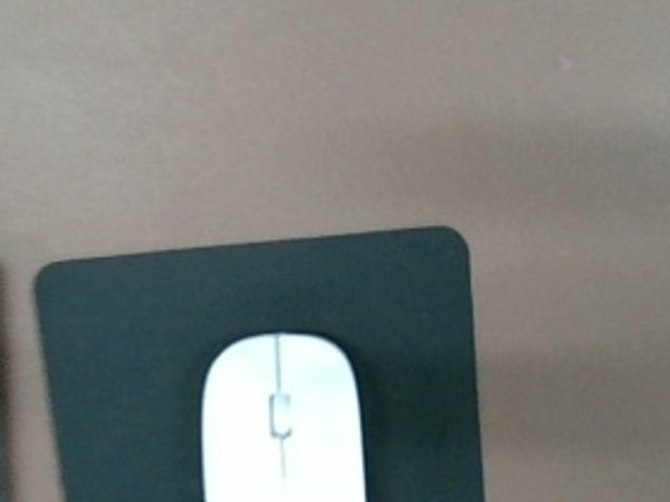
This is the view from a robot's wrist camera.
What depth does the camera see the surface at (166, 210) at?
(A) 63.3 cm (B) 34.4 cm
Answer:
B
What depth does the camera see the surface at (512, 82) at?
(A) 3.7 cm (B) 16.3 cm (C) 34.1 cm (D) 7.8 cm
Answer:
C
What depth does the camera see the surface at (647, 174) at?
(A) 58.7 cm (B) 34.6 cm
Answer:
B
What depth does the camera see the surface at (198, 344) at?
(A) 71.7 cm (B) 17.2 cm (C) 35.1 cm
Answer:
C
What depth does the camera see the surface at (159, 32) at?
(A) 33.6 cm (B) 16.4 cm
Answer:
A
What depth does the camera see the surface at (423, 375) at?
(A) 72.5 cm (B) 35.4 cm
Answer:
B
